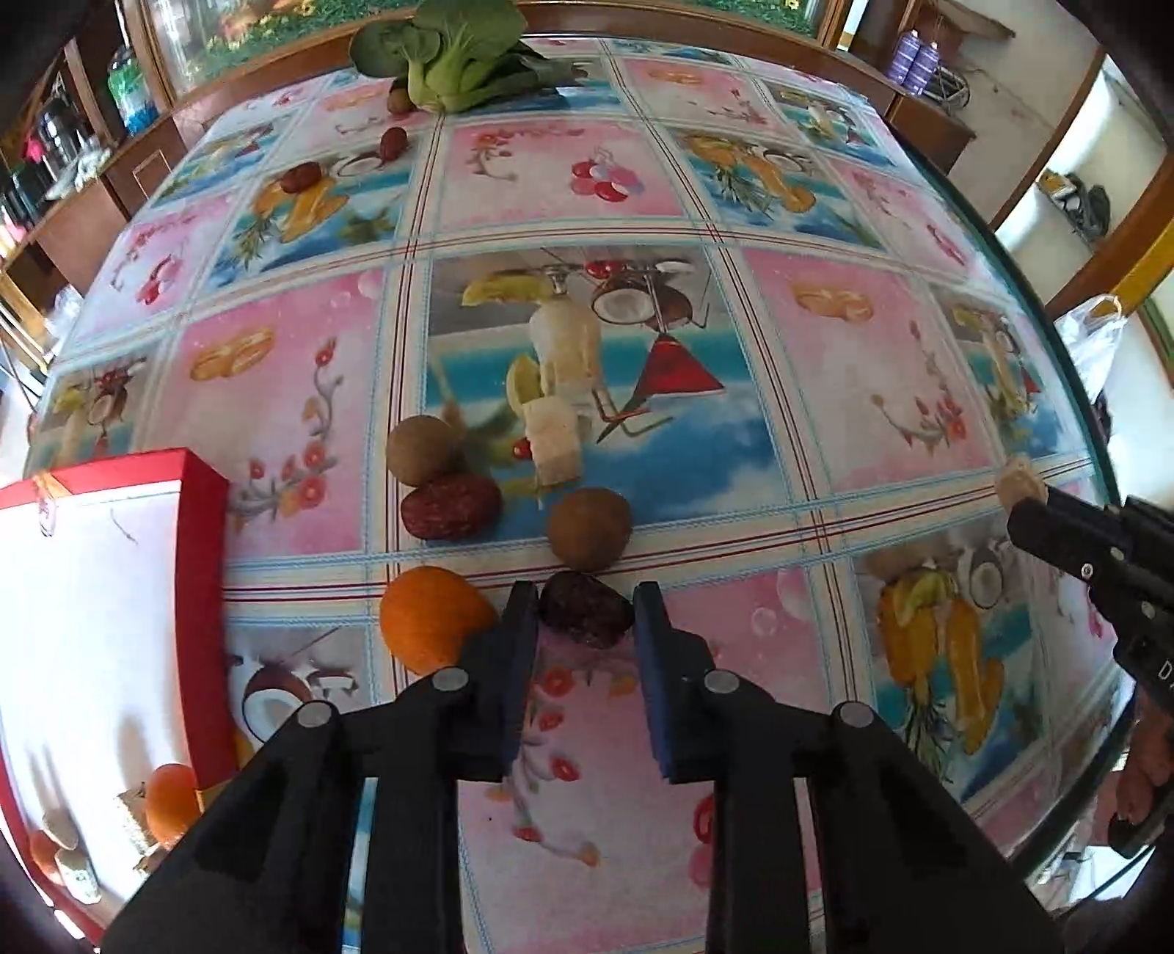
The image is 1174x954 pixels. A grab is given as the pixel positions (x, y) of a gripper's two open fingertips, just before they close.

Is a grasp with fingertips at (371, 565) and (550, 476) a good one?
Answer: No

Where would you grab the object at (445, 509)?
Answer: [[409, 391], [489, 595]]

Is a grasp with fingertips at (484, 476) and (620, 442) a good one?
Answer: Yes

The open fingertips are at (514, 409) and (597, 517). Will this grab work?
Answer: No

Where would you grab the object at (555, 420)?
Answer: [[494, 465], [608, 440]]

